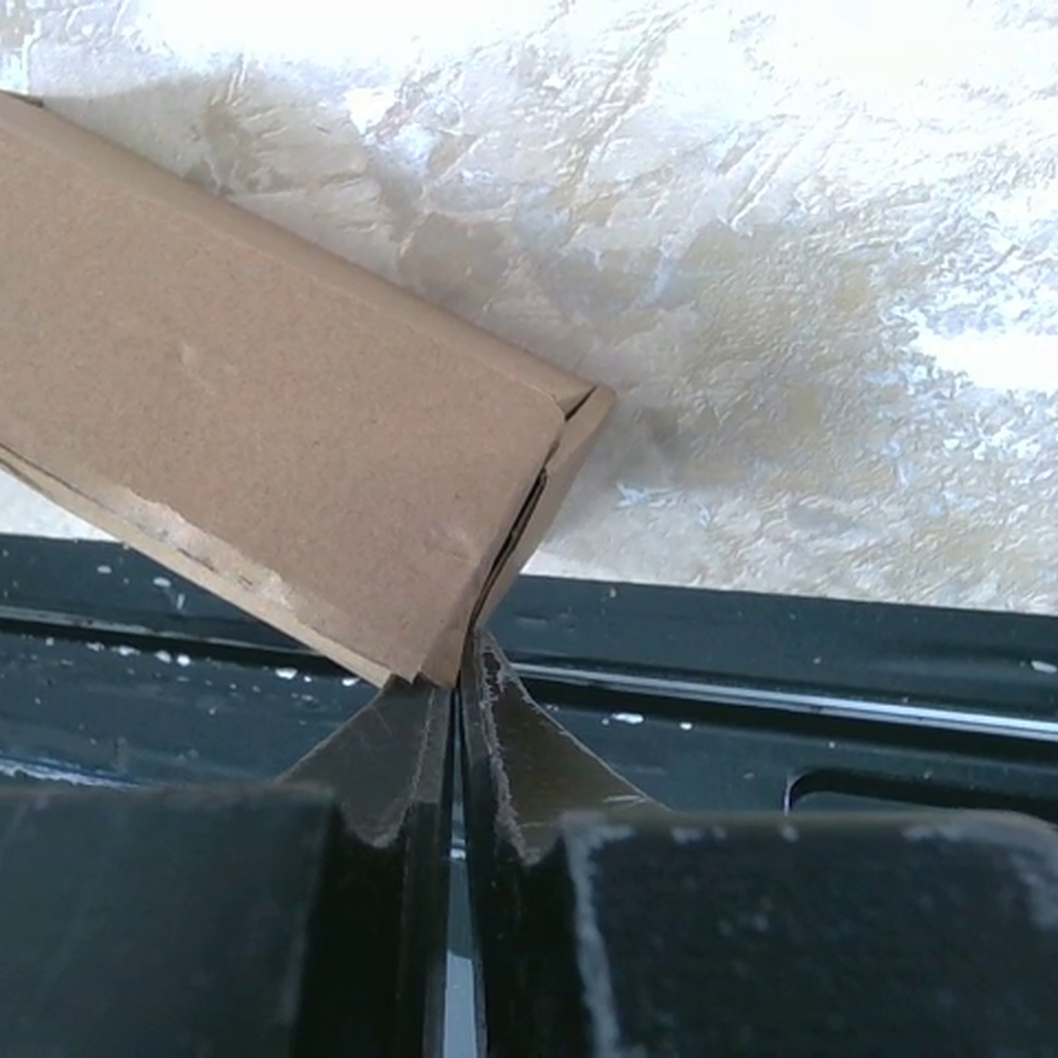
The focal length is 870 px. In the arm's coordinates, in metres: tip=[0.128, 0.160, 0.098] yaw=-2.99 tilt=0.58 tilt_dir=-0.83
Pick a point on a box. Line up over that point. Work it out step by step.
Box: at (294, 430)
Spot straight below the gripper: (581, 481)
Gap right in the image ≈ -0.021 m
Gap up in the image ≈ 0.040 m
Image right, in the arm's axes = (cos(yaw), sin(yaw)) = (cos(-2.99), sin(-2.99)) = (-0.989, -0.151)
Image up, in the arm's axes = (-sin(yaw), cos(yaw)) = (0.151, -0.989)
Move = gap right · image right + gap up · image up = -0.021 · (-0.989, -0.151) + 0.040 · (0.151, -0.989) = (0.027, -0.036) m
Goal = tip + move = (0.128, 0.160) + (0.027, -0.036) = (0.155, 0.124) m
Distance to move = √(0.027² + (-0.036)²) = 0.045 m
Lined up before the move (within 0.02 m)? 0.045 ≥ 0.02, so no
